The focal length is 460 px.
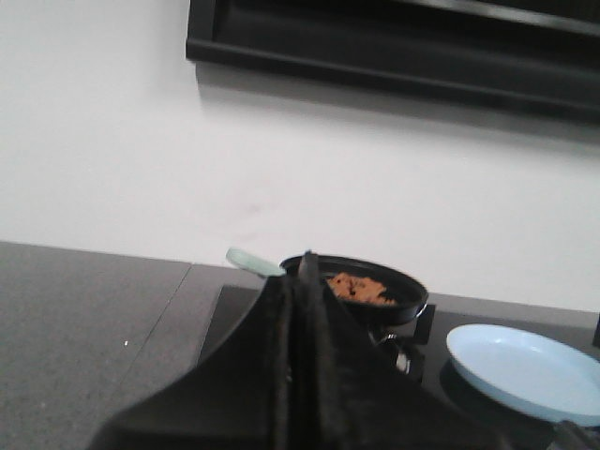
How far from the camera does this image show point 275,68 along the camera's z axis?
2.139ft

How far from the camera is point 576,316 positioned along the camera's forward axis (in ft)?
2.574

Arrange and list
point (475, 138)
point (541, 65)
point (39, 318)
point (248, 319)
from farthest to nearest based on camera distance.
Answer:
1. point (475, 138)
2. point (541, 65)
3. point (39, 318)
4. point (248, 319)

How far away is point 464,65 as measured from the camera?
689 millimetres

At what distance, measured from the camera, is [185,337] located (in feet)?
1.691

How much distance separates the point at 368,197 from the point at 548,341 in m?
0.330

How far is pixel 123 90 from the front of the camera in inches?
27.96

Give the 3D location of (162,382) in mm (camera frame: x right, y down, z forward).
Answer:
(-127, 163, 425)

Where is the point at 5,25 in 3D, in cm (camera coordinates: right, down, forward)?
(-43.4, -26.2, 67.8)

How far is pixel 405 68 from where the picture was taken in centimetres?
68.6

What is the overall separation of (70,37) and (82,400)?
53.6 centimetres

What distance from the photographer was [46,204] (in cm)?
74.0

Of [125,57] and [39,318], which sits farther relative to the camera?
[125,57]

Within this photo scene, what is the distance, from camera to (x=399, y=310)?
445 mm

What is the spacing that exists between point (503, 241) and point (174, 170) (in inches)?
22.42

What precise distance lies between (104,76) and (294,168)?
1.058 feet

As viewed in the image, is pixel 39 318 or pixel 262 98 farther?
pixel 262 98

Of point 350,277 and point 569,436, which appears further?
point 350,277

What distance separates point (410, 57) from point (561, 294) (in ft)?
1.657

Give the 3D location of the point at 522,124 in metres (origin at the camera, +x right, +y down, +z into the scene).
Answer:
(0.364, -0.131, 0.759)

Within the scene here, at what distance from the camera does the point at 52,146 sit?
722 millimetres

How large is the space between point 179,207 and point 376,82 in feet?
1.209

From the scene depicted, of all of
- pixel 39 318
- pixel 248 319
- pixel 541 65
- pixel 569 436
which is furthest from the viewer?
pixel 541 65
